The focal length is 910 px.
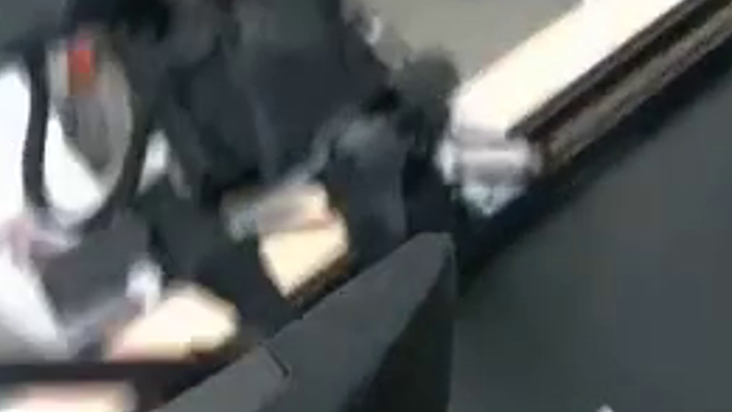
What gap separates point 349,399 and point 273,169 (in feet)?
1.002

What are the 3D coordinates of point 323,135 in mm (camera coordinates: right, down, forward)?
(-16, -30, 385)

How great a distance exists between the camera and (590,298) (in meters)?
0.527

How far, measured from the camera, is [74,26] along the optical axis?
31.5cm

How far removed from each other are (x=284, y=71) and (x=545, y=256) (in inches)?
10.28

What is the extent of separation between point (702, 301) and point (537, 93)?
26.1cm

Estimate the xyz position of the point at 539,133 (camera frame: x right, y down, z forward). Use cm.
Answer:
(12.6, -5.2, 64.3)

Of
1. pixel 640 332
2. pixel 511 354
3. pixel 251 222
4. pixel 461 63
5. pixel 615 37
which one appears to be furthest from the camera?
pixel 461 63

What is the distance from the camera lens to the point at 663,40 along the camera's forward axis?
2.115 ft

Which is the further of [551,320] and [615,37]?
[615,37]

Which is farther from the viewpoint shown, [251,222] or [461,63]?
[461,63]

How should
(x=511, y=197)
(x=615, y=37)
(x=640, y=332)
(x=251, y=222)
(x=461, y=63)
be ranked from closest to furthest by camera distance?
(x=251, y=222)
(x=640, y=332)
(x=511, y=197)
(x=615, y=37)
(x=461, y=63)

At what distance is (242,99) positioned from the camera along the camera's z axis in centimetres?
36.7

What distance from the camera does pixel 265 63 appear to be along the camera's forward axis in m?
0.371

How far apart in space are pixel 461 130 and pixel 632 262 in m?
0.190

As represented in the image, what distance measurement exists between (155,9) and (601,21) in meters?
0.466

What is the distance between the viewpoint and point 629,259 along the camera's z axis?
532 mm

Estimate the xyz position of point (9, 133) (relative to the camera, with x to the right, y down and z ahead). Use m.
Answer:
(-0.802, -0.176, 2.251)

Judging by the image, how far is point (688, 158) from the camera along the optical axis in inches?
22.26

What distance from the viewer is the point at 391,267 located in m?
0.095

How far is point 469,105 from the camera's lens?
0.740m

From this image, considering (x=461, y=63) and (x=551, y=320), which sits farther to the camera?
(x=461, y=63)

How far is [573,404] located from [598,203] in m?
0.152
